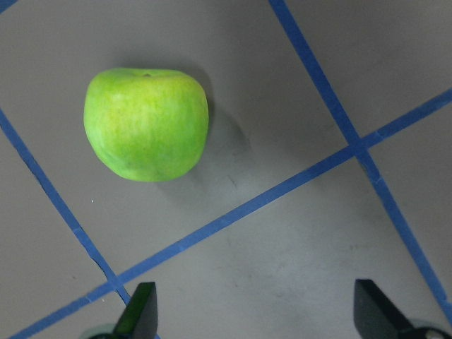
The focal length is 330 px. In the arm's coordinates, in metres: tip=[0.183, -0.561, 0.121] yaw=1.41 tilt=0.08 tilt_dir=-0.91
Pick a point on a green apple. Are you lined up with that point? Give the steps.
Green apple: at (146, 116)
Spot straight below the gripper: (251, 216)
Error right in the image ≈ -0.059 m
Error up in the image ≈ 0.084 m
Image right, in the arm's axes = (cos(yaw), sin(yaw)) = (cos(1.41), sin(1.41)) = (0.160, 0.987)
Image up, in the arm's axes = (-sin(yaw), cos(yaw)) = (-0.987, 0.160)
Move = error right × image right + error up × image up = -0.059 × (0.160, 0.987) + 0.084 × (-0.987, 0.160) = (-0.092, -0.045) m
Goal = tip + move = (0.183, -0.561) + (-0.092, -0.045) = (0.091, -0.606) m
Length of the move = √((-0.092)² + (-0.045)²) = 0.102 m
Lined up (within 0.02 m)? 0.102 ≥ 0.02, so no
